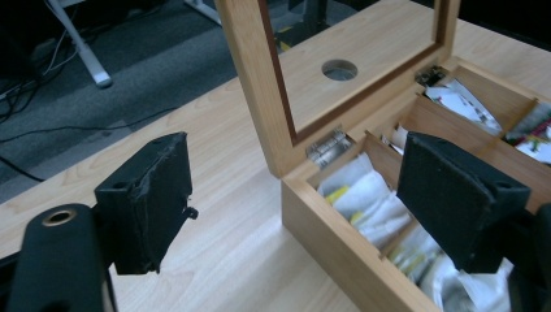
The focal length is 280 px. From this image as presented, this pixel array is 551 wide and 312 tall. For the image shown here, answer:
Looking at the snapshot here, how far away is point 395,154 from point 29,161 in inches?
56.38

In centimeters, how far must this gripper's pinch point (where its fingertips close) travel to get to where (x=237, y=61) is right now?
7.8

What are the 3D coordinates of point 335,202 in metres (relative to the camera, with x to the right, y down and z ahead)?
(0.047, 0.036, 0.215)

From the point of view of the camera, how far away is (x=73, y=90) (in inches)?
55.21

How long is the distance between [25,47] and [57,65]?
8.67 inches

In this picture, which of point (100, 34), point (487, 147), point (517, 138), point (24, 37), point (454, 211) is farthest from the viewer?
point (100, 34)

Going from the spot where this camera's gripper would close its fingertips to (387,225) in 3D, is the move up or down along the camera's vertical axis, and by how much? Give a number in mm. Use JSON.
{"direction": "down", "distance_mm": 40}

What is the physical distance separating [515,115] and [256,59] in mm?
250

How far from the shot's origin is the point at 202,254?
241mm

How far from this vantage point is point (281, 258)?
9.35 inches

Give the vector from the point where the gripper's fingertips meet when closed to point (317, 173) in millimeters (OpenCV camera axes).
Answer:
(21, 6, 92)

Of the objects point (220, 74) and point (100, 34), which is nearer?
point (220, 74)

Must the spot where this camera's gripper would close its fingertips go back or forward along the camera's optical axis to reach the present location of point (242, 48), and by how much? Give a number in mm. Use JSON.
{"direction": "forward", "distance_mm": 34}

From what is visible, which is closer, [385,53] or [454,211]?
[454,211]

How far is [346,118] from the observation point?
0.722ft

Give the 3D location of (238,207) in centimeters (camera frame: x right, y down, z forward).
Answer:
(-3.4, 4.9, 26.7)

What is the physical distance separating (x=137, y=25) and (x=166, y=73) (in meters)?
0.59

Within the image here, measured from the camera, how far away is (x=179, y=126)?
0.33 meters

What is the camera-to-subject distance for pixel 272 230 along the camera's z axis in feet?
0.83

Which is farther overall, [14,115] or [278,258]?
[14,115]

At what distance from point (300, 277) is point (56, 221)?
198 millimetres

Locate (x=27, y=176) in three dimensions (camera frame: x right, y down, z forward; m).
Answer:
(-0.966, 0.081, 1.094)

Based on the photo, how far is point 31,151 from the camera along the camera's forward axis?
1171 mm

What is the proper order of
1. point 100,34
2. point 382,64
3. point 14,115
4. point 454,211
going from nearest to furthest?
point 454,211
point 382,64
point 14,115
point 100,34

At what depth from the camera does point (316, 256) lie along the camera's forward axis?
0.23 m

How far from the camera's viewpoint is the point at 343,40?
43.6 cm

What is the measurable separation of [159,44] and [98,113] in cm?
58.2
